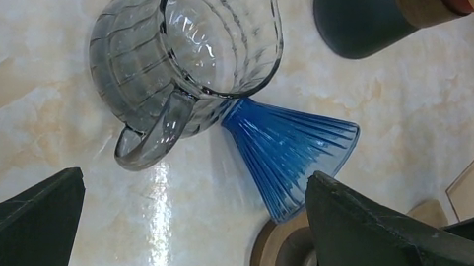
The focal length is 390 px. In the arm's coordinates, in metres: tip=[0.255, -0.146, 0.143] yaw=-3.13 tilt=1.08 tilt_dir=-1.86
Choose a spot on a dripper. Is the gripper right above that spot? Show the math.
Dripper: pixel (288, 153)
Where the gripper would land: (104, 182)
Error right in the picture ≈ 0.122 m
Error up in the picture ≈ 0.021 m
Picture right, in the arm's axes = (cos(yaw), sin(yaw)) = (cos(-3.13), sin(-3.13)) = (-1.000, -0.012)
Picture up, in the arm's axes = (-sin(yaw), cos(yaw)) = (0.012, -1.000)
Move = error right × picture right + error up × picture up = 0.122 × (-1.000, -0.012) + 0.021 × (0.012, -1.000) = (-0.122, -0.022) m
Goal = tip + move = (0.255, -0.146) + (-0.122, -0.022) = (0.133, -0.168) m
Distance to move = √((-0.122)² + (-0.022)²) = 0.124 m
Lined up (within 0.02 m)? 0.124 ≥ 0.02, so no
